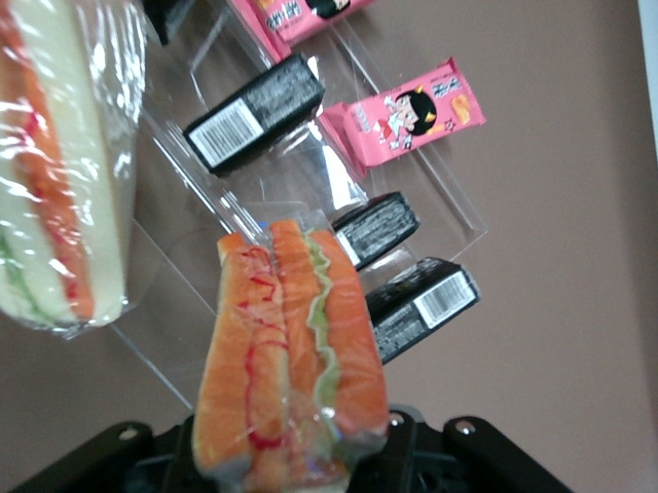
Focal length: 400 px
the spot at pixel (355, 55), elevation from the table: 0.000 m
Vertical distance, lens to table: 0.347 m
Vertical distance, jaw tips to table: 0.197 m
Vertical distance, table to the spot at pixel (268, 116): 0.141 m
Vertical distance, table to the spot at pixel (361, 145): 0.066 m
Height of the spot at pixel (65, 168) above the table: 0.212 m
